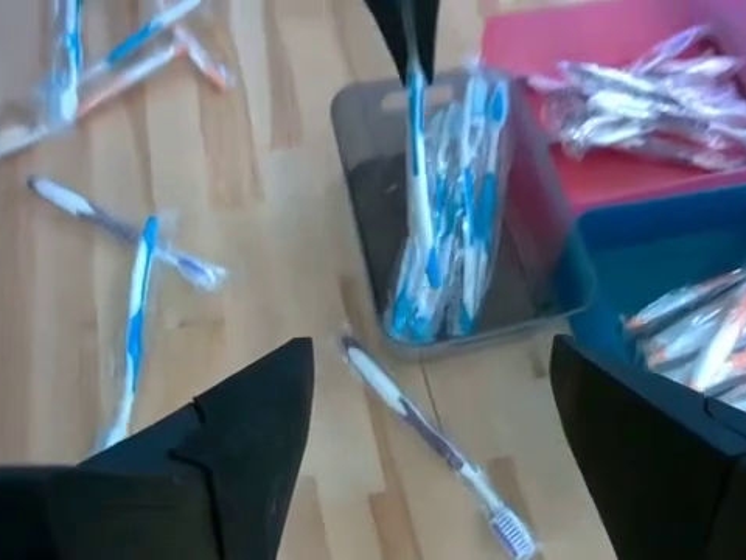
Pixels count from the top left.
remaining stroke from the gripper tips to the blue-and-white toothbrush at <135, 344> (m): 0.216
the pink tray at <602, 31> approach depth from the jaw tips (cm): 39.1
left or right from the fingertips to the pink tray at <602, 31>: right
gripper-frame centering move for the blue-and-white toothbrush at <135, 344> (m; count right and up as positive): (-0.193, -0.112)
